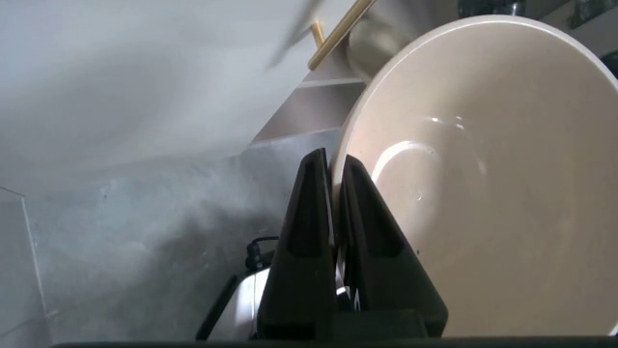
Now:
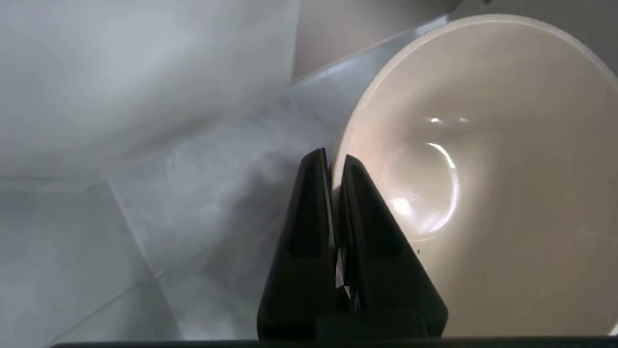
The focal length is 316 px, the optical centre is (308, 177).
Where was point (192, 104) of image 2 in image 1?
[165, 144]
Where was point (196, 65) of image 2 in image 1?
[196, 115]
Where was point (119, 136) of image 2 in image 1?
[85, 157]
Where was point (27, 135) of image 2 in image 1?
[17, 137]
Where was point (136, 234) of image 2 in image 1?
[39, 263]
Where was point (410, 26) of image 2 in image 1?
[341, 124]
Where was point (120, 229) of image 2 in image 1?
[21, 255]
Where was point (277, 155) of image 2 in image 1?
[214, 204]
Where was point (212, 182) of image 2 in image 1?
[144, 219]
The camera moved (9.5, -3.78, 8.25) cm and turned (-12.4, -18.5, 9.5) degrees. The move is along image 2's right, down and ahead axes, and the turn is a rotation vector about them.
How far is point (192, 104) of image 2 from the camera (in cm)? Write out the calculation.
Match in image 1: (165, 144)
Lens distortion: small
Corrected for the turn = (165, 144) rotated by (12.4, 18.5, -9.5) degrees = (264, 93)
Shift in x = 264 - 192 = 72 px
Pixels from centre = 264 - 308 = -44 px
Depth = (focal length * move right - pixels from centre * move ahead) / shift = (316 * 9.5 - (-44) * 8.25) / 72 = (3002 - (-363)) / 72 = 3365 / 72 = 46.7 cm
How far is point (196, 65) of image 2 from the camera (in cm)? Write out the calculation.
Match in image 1: (196, 115)
Lens distortion: small
Corrected for the turn = (196, 115) rotated by (12.4, 18.5, -9.5) degrees = (285, 58)
Shift in x = 285 - 196 = 89 px
Pixels from centre = 285 - 308 = -23 px
Depth = (focal length * move right - pixels from centre * move ahead) / shift = (316 * 9.5 - (-23) * 8.25) / 89 = (3002 - (-189.75)) / 89 = 3191.75 / 89 = 35.9 cm
